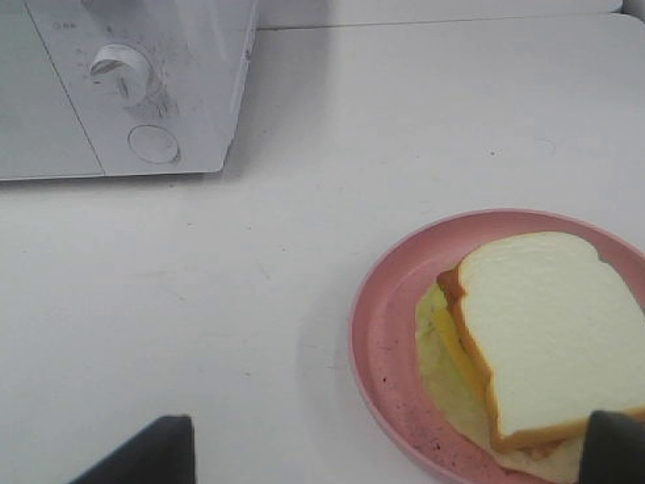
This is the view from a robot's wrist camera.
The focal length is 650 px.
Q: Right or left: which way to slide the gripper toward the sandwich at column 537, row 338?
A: Looks like right.
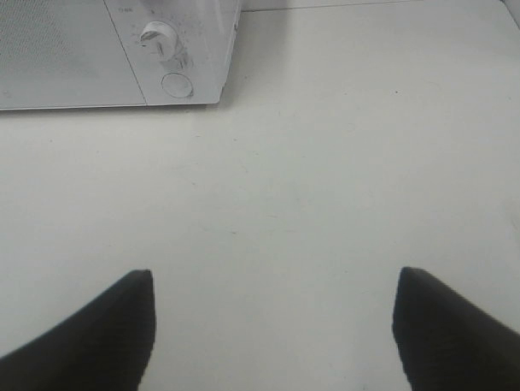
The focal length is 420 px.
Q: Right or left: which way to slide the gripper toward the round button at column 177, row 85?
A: Looks like left.
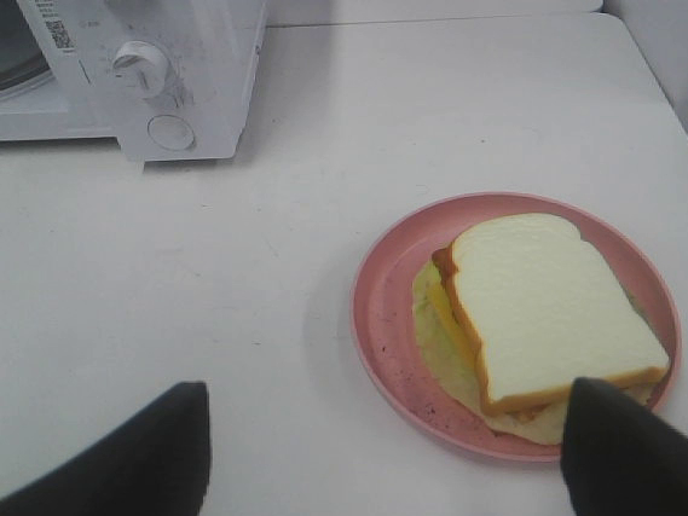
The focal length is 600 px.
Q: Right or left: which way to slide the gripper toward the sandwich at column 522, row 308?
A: Looks like right.
